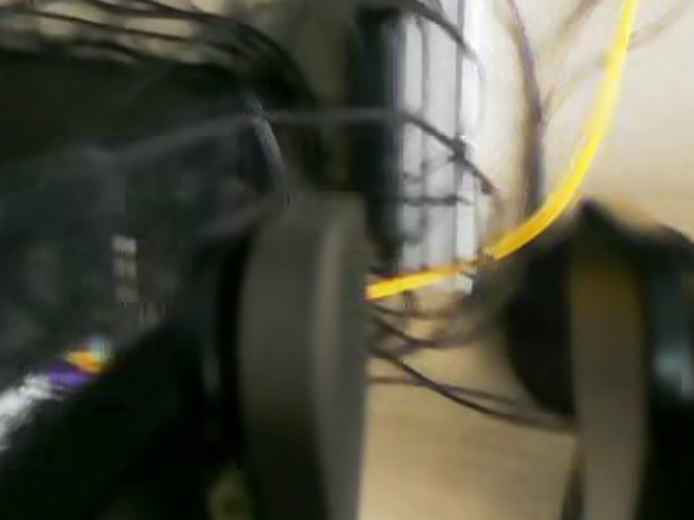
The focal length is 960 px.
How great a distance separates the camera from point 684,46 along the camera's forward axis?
76.4 centimetres

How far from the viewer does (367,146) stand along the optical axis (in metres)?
0.869

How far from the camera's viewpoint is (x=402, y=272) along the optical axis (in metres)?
0.883

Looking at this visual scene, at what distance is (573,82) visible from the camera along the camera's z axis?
2.654 ft

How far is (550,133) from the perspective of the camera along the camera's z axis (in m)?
0.828

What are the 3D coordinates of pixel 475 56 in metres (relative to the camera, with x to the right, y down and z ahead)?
(0.114, -0.174, 0.826)

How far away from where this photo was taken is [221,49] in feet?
2.979

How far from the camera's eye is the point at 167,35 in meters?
0.909

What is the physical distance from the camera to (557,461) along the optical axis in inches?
35.19

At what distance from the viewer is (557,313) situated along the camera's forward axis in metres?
0.849

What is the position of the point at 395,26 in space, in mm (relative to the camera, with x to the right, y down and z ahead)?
(46, -199, 832)
